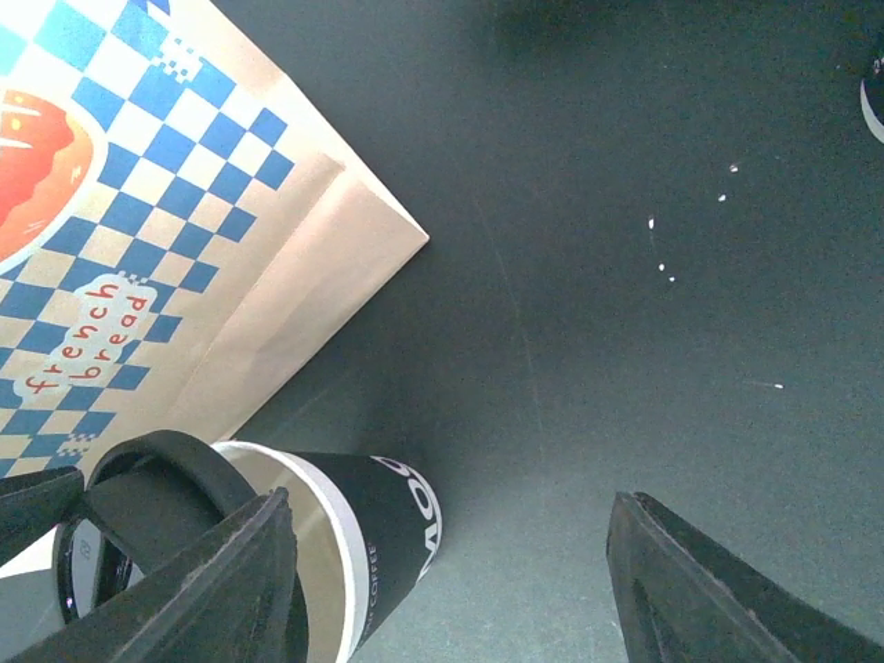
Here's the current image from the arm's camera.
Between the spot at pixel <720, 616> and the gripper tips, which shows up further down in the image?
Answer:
the spot at pixel <720, 616>
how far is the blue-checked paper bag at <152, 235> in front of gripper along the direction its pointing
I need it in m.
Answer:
0.092
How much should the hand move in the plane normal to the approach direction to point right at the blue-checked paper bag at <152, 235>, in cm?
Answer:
left: 9.4 and up: 2.6
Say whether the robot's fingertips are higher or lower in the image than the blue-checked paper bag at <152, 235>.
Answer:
lower
